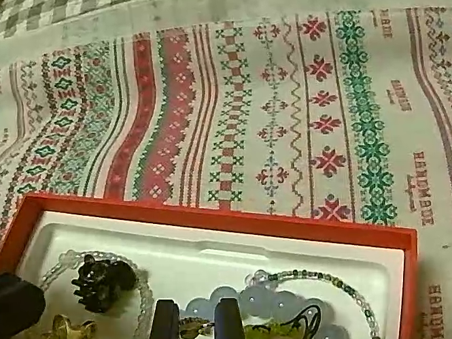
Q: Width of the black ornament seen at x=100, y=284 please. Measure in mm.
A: roughly 21 mm
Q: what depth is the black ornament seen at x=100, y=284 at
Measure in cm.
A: roughly 17.1 cm
